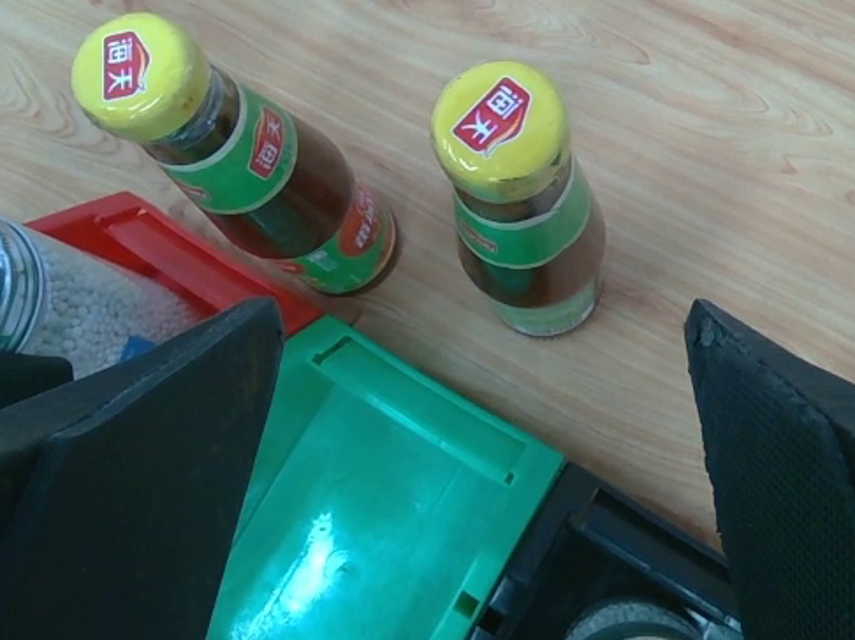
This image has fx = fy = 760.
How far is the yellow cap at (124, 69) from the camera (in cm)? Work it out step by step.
Physical size ≈ 3.4 cm
Edge pixels: (80, 47), (198, 106)
Size in pixels = sqrt((198 - 80)^2 + (106 - 47)^2) = 132 px
Distance = focal length * physical size / size in pixels = 760 * 3.4 / 132 = 19.6 cm
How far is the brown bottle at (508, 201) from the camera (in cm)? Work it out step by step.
Physical size ≈ 3.7 cm
Edge pixels: (456, 214), (586, 184)
Size in pixels = sqrt((586 - 456)^2 + (214 - 184)^2) = 133 px
Distance = focal length * physical size / size in pixels = 760 * 3.7 / 133 = 21.1 cm
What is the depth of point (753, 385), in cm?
10.5
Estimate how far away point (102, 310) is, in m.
0.267
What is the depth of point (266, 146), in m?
0.233
